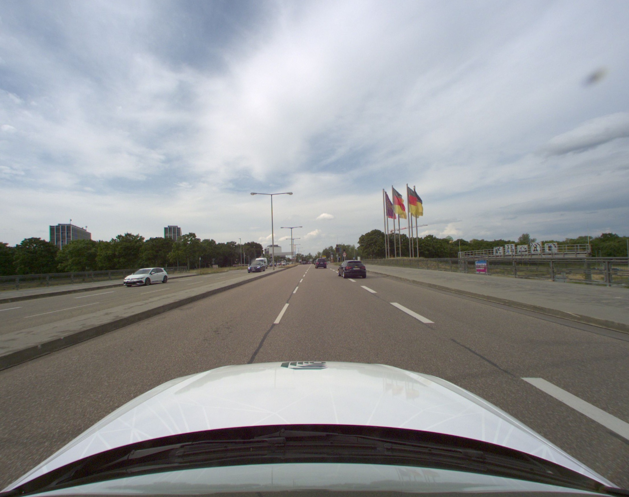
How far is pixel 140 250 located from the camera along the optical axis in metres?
73.7

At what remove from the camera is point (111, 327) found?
5.76 meters

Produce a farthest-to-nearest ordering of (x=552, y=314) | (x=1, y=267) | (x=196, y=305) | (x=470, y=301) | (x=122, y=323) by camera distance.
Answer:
(x=1, y=267), (x=470, y=301), (x=196, y=305), (x=552, y=314), (x=122, y=323)

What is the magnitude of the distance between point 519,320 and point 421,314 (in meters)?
2.08

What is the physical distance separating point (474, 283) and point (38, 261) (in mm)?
102969

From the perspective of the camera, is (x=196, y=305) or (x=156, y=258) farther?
(x=156, y=258)

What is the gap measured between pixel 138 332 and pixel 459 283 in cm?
1352

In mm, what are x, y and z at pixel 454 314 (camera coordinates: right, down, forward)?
(3619, 1704, 7343)

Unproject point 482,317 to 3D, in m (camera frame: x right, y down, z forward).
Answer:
(4.03, 1.67, 6.83)

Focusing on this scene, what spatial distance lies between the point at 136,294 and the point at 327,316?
40.8ft

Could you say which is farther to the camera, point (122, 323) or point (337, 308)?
point (337, 308)

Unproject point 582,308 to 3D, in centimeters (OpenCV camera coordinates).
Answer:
(647, 145, 700)

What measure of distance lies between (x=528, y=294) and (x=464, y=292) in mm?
2268

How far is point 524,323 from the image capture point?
6314 mm

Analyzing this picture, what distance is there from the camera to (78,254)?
241 ft

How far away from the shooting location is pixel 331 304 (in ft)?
29.3

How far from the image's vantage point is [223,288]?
13347mm

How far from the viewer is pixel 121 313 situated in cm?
666

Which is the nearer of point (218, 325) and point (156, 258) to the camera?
point (218, 325)

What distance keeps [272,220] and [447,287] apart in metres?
27.0

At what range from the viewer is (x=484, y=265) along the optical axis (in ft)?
57.7

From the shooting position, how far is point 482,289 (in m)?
11.1

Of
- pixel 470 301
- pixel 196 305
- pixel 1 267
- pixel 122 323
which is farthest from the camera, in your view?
pixel 1 267
